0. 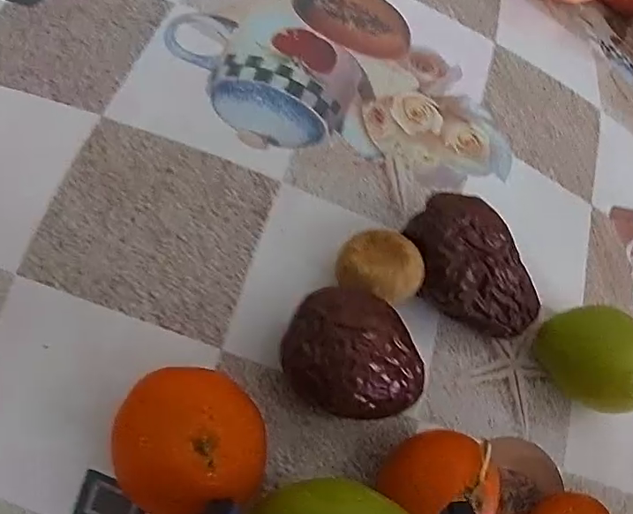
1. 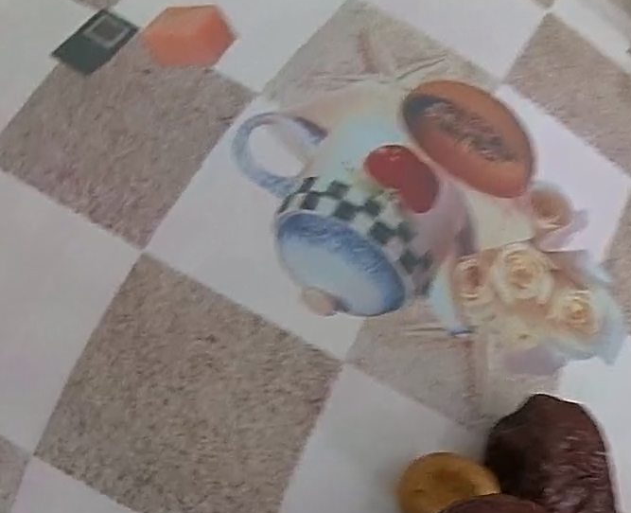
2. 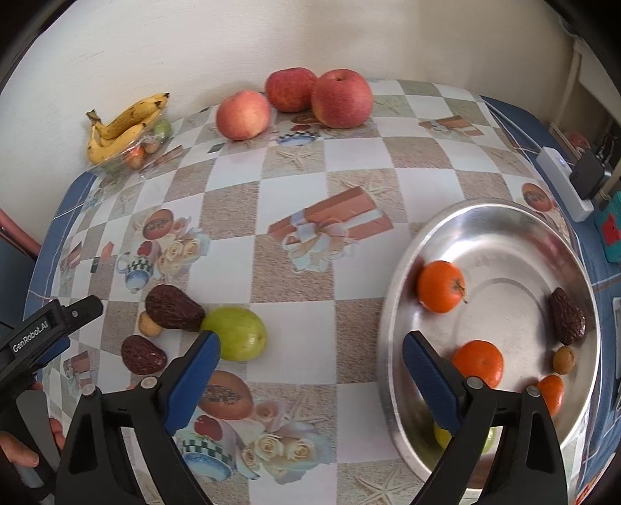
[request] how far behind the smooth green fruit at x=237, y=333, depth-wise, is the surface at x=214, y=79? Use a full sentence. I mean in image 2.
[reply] Behind the smooth green fruit at x=237, y=333, at a greater camera distance, sits the surface at x=214, y=79, by 165 mm.
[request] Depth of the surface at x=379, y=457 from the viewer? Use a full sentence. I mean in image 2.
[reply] Seen from the camera, the surface at x=379, y=457 lies at a depth of 122 mm.
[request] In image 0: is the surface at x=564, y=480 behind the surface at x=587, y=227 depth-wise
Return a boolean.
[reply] False
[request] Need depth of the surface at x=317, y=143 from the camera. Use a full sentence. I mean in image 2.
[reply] Along the camera's viewing axis, the surface at x=317, y=143 is 244 mm out.
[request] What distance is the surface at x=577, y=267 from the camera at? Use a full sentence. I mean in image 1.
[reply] The distance from the camera to the surface at x=577, y=267 is 191 mm.
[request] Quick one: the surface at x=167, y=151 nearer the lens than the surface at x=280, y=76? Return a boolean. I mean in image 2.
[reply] False
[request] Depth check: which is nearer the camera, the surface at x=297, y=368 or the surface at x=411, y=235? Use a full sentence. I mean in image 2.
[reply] Of the surface at x=297, y=368 and the surface at x=411, y=235, the camera is closer to the surface at x=297, y=368.
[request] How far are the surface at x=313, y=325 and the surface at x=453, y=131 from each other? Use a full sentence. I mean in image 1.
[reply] Measured point to point, the surface at x=313, y=325 and the surface at x=453, y=131 are 86 mm apart.
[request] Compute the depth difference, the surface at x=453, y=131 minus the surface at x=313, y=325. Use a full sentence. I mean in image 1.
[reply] Taking the surface at x=313, y=325 as the reference, the surface at x=453, y=131 is farther away by 34 mm.
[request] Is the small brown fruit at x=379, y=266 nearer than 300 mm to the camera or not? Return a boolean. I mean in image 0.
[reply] True
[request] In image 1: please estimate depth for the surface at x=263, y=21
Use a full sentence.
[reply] Seen from the camera, the surface at x=263, y=21 lies at a depth of 197 mm.
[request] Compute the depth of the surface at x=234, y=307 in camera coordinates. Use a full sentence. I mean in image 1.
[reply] The z-distance from the camera to the surface at x=234, y=307 is 161 mm.
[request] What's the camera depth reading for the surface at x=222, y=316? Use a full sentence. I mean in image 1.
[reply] From the lens, the surface at x=222, y=316 is about 159 mm away.
